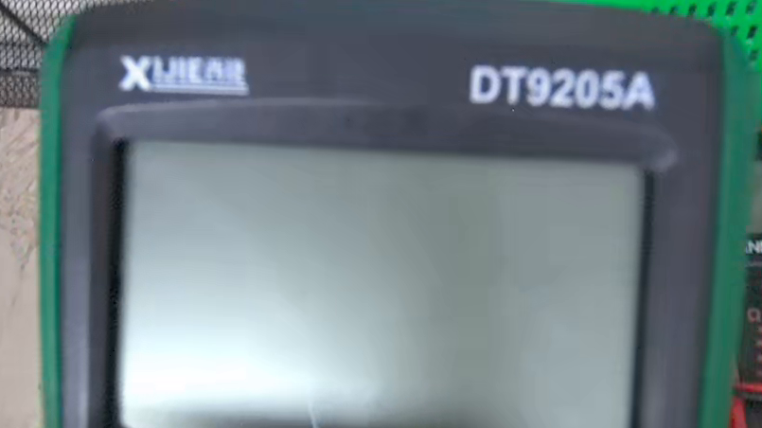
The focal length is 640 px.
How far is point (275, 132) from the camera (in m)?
0.065
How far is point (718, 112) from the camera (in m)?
0.061
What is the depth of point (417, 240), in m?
0.064
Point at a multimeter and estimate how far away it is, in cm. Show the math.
Position in the image: (396, 210)
Edges: (45, 404), (728, 404)
Apparent size = 728 - 45 = 683 px
True size: about 7.0 cm
Distance = focal length * true size / apparent size = 640 * 7.0 / 683 = 6.6 cm
